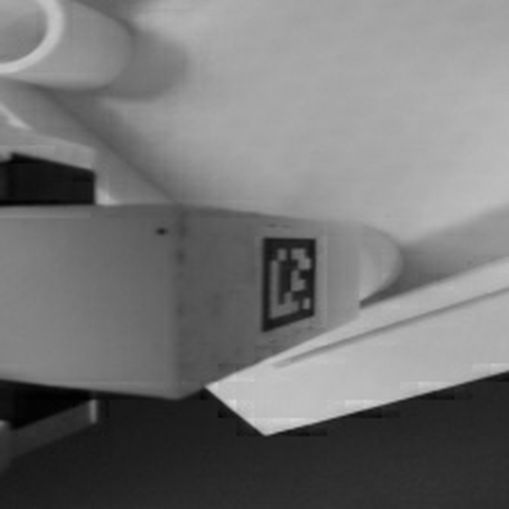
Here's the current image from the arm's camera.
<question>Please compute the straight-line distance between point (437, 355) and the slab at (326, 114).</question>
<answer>The distance separating point (437, 355) and the slab at (326, 114) is roughly 96 millimeters.</answer>
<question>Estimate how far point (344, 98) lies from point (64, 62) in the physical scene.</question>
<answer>Measured in 3D, the distance from point (64, 62) to point (344, 98) is 66 millimeters.</answer>
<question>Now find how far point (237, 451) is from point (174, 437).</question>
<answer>The real-world distance between point (174, 437) and point (237, 451) is approximately 20 millimeters.</answer>
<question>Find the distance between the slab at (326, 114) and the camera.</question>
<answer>The scene depth at the slab at (326, 114) is 146 millimeters.</answer>
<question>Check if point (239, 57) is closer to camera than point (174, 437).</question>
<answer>yes</answer>
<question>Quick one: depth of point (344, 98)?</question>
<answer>From the lens, point (344, 98) is about 143 millimeters away.</answer>
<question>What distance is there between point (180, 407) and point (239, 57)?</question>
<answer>The straight-line distance between point (180, 407) and point (239, 57) is 163 millimeters.</answer>
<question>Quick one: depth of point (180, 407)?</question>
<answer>The scene depth at point (180, 407) is 181 millimeters.</answer>
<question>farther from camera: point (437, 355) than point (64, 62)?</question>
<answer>no</answer>
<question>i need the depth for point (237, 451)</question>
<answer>From the lens, point (237, 451) is about 176 millimeters away.</answer>
